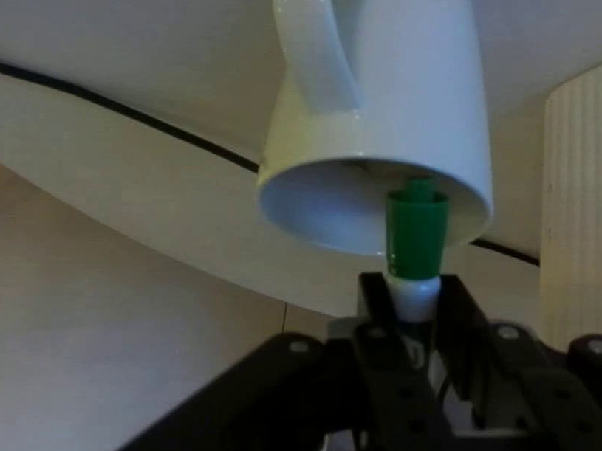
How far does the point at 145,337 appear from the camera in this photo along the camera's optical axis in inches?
62.33

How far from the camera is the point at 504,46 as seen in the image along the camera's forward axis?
0.842 feet

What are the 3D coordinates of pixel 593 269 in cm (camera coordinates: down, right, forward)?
(1.8, 12.2, 22.3)

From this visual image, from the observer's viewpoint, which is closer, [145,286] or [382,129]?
[382,129]

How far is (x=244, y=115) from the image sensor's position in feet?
1.129

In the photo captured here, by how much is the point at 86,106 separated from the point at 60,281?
4.295 ft

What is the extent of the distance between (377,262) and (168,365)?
1187 millimetres

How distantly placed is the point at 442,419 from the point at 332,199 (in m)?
0.146

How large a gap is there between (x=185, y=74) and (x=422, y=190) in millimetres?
206

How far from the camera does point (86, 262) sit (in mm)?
1567

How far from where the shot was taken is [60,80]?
332mm

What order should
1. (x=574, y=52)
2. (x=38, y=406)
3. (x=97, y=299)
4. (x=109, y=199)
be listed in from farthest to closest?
(x=97, y=299) > (x=38, y=406) > (x=109, y=199) > (x=574, y=52)

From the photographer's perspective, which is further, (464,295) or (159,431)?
(464,295)

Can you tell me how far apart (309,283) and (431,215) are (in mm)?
521

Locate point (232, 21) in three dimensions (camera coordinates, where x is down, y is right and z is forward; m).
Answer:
(-0.100, -0.033, 0.268)

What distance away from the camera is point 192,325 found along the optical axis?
5.400 ft

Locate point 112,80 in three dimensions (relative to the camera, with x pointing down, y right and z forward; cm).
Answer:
(-8.6, -11.2, 32.7)

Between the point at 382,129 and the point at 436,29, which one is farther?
the point at 436,29

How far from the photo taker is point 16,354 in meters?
1.439

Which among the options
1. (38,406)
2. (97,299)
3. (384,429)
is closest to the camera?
(384,429)

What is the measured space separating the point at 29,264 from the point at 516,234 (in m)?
1.401

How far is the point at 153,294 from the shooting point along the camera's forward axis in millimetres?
1623

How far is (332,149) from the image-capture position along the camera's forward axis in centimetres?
16.0
